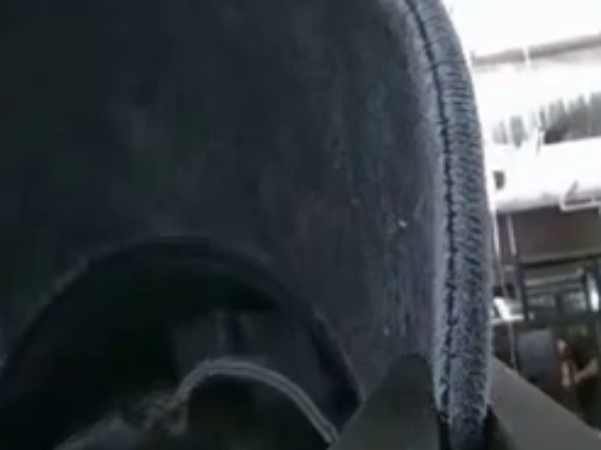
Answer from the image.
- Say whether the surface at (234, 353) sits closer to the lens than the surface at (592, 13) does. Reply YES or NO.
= YES
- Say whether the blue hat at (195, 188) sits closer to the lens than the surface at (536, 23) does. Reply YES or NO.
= YES
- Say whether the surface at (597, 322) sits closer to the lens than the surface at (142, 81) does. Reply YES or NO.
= NO
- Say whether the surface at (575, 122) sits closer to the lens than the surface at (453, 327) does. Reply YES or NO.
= NO
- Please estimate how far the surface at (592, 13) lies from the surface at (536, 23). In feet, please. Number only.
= 1.0
